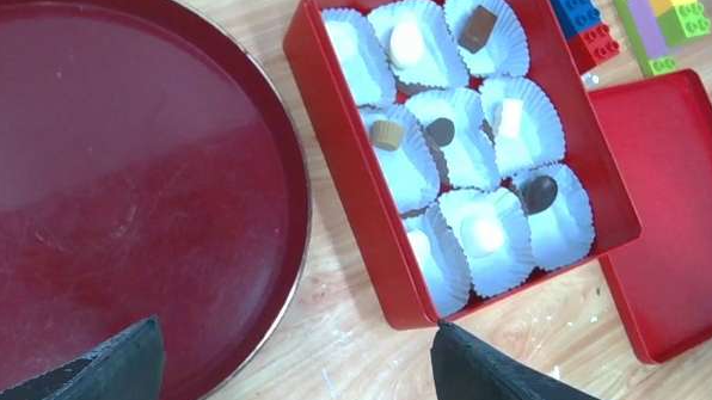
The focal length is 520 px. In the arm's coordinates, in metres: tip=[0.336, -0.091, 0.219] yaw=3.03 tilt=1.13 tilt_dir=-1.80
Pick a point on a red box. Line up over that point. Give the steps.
Red box: at (372, 226)
Where the gripper would land: (224, 360)
Gap right in the image ≈ 0.095 m
Gap up in the image ≈ 0.093 m
Image right, in the arm's axes = (cos(yaw), sin(yaw)) = (cos(3.03), sin(3.03)) = (-0.994, 0.111)
Image up, in the arm's axes = (-sin(yaw), cos(yaw)) = (-0.111, -0.994)
Move = gap right × image right + gap up × image up = 0.095 × (-0.994, 0.111) + 0.093 × (-0.111, -0.994) = (-0.105, -0.082) m
Target = tip + move = (0.336, -0.091) + (-0.105, -0.082) = (0.231, -0.173) m
Distance to move = √((-0.105)² + (-0.082)²) = 0.133 m
Lined up already (within 0.02 m)? 0.133 ≥ 0.02, so no
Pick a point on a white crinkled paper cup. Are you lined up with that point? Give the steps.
White crinkled paper cup: at (502, 265)
Where the gripper would land: (224, 360)
Gap right in the image ≈ 0.206 m
Gap up in the image ≈ 0.075 m
Image right, in the arm's axes = (cos(yaw), sin(yaw)) = (cos(3.03), sin(3.03)) = (-0.994, 0.111)
Image up, in the arm's axes = (-sin(yaw), cos(yaw)) = (-0.111, -0.994)
Move = gap right × image right + gap up × image up = 0.206 × (-0.994, 0.111) + 0.075 × (-0.111, -0.994) = (-0.213, -0.052) m
Target = tip + move = (0.336, -0.091) + (-0.213, -0.052) = (0.123, -0.143) m
Distance to move = √((-0.213)² + (-0.052)²) = 0.219 m
Lined up (within 0.02 m)? 0.219 ≥ 0.02, so no
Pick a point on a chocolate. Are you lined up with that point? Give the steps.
Chocolate: at (480, 23)
Where the gripper would land: (224, 360)
Gap right in the image ≈ 0.202 m
Gap up in the image ≈ 0.285 m
Image right, in the arm's axes = (cos(yaw), sin(yaw)) = (cos(3.03), sin(3.03)) = (-0.994, 0.111)
Image up, in the arm's axes = (-sin(yaw), cos(yaw)) = (-0.111, -0.994)
Move = gap right × image right + gap up × image up = 0.202 × (-0.994, 0.111) + 0.285 × (-0.111, -0.994) = (-0.232, -0.261) m
Target = tip + move = (0.336, -0.091) + (-0.232, -0.261) = (0.104, -0.352) m
Distance to move = √((-0.232)² + (-0.261)²) = 0.349 m
Lined up (within 0.02 m)? 0.349 ≥ 0.02, so no
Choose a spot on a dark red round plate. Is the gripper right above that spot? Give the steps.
Dark red round plate: at (48, 188)
Where the gripper would land: (224, 360)
Gap right in the image ≈ -0.117 m
Gap up in the image ≈ 0.107 m
Image right, in the arm's axes = (cos(yaw), sin(yaw)) = (cos(3.03), sin(3.03)) = (-0.994, 0.111)
Image up, in the arm's axes = (-sin(yaw), cos(yaw)) = (-0.111, -0.994)
Move = gap right × image right + gap up × image up = -0.117 × (-0.994, 0.111) + 0.107 × (-0.111, -0.994) = (0.104, -0.119) m
Target = tip + move = (0.336, -0.091) + (0.104, -0.119) = (0.440, -0.210) m
Distance to move = √(0.104² + (-0.119)²) = 0.158 m
Lined up (within 0.02 m)? 0.158 ≥ 0.02, so no
